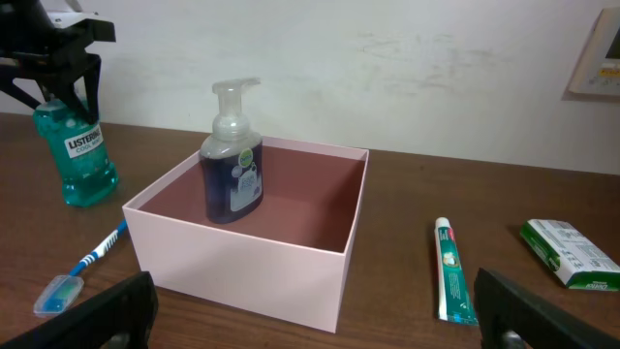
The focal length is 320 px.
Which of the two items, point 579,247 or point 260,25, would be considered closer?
point 579,247

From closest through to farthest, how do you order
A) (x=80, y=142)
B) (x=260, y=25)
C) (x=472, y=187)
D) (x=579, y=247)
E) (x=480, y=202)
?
1. (x=579, y=247)
2. (x=80, y=142)
3. (x=480, y=202)
4. (x=472, y=187)
5. (x=260, y=25)

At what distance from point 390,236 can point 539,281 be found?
6.30 inches

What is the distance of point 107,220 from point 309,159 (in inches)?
10.54

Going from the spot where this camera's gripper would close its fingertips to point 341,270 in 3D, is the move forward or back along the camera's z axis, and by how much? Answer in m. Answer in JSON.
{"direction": "forward", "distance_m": 0.138}

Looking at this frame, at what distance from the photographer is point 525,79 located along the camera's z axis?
0.520 m

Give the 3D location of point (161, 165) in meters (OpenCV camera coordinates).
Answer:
(-0.247, -0.014, 0.530)

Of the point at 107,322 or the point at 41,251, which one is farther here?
the point at 41,251

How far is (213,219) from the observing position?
394 millimetres

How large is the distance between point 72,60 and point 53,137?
4.06 inches

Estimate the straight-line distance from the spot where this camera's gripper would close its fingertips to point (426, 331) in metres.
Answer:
0.236

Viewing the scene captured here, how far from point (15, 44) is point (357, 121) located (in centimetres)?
48.6

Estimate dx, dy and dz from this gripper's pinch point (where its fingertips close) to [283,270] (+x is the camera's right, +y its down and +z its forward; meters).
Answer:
(-0.019, 0.042, 0.152)

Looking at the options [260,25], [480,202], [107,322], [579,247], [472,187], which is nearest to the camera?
[107,322]

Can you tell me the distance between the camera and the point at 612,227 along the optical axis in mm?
426

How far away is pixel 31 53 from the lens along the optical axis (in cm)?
29.9

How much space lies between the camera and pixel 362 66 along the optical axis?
0.556m

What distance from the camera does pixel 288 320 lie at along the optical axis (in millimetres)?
279

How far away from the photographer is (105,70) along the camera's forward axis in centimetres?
64.1

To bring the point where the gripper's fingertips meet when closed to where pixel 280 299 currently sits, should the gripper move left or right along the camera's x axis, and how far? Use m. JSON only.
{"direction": "left", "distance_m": 0.022}

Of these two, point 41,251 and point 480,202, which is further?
point 480,202

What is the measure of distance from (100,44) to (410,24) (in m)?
0.587

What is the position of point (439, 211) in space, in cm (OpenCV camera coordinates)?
(18.6, 5.4, 44.2)

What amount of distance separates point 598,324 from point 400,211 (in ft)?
0.726

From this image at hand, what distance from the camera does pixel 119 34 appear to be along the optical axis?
1.969ft

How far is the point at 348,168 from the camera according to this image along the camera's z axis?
15.77 inches

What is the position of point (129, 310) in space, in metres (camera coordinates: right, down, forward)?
(-0.047, 0.036, 0.082)
